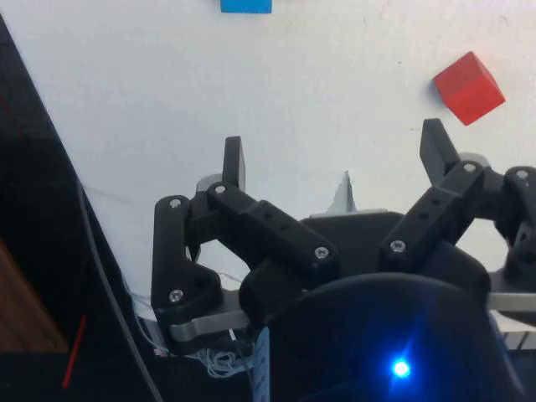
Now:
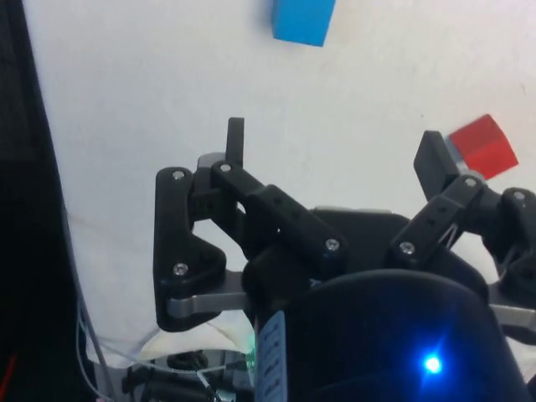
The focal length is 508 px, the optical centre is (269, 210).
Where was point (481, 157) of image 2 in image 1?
[462, 100]
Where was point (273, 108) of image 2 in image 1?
[247, 75]
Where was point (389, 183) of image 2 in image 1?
[381, 133]
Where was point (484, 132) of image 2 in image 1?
[468, 71]
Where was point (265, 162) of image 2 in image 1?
[253, 127]
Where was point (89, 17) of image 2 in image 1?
[58, 14]
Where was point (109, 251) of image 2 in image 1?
[131, 222]
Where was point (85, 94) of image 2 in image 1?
[73, 84]
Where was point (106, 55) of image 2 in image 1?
[82, 47]
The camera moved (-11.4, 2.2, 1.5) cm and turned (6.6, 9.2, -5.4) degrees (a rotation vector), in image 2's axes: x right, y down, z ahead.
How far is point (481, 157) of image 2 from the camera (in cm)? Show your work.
In image 1: (462, 100)
Lens distortion: small
Without the rotation = (462, 100) rotated by (-6.6, -9.2, 5.4) degrees = (377, 177)
Shift in x = 377 - 481 = -104 px
Pixels from centre = 377 - 269 = 108 px
Depth = (focal length * move right - pixels from centre * move ahead) / shift = (508 * (-11.4) - 108 * 1.5) / (-104) = (-5791.2 - 162) / (-104) = -5953.2 / (-104) = 57.2 cm
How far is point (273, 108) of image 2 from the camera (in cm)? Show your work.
In image 1: (247, 75)
Lens distortion: small
Without the rotation = (247, 75) rotated by (-6.6, -9.2, 5.4) degrees = (176, 129)
Shift in x = 176 - 273 = -97 px
Pixels from centre = 176 - 269 = -93 px
Depth = (focal length * move right - pixels from centre * move ahead) / shift = (508 * (-11.4) - (-93) * 1.5) / (-97) = (-5791.2 - (-139.5)) / (-97) = -5651.7 / (-97) = 58.3 cm
